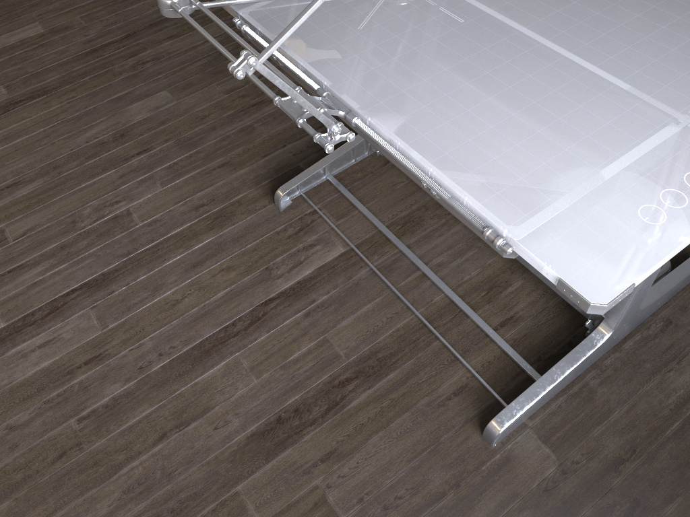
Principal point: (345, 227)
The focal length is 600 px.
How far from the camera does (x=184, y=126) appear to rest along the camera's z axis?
7.95 ft

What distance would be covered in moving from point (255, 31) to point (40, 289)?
1159 millimetres

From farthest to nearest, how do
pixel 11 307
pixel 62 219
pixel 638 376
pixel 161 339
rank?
pixel 62 219 > pixel 11 307 > pixel 161 339 > pixel 638 376

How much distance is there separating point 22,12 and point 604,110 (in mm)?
3092

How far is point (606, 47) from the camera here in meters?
1.26

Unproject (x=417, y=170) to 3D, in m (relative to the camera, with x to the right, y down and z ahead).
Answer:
(0.13, -0.10, 1.06)

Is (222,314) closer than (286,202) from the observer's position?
Yes

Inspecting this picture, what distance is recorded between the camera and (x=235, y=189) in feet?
7.12

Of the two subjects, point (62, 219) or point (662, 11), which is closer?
point (662, 11)

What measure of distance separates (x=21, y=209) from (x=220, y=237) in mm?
786

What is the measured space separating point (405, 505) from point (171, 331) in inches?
33.3

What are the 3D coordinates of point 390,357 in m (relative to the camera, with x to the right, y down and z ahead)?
(0.13, 0.37, 1.69)

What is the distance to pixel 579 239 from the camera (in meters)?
0.94

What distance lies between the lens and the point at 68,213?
2.16m

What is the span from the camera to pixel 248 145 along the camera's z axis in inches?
91.2

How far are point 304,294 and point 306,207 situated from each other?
363 millimetres

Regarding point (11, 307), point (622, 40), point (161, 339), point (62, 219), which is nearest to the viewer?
point (622, 40)

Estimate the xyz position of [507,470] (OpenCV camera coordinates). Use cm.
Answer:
(40, 60, 147)

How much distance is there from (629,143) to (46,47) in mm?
2763

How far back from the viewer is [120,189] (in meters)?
2.22

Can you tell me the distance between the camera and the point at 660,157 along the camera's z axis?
104 centimetres

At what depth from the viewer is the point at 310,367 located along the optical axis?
5.56ft

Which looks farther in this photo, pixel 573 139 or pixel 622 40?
pixel 622 40
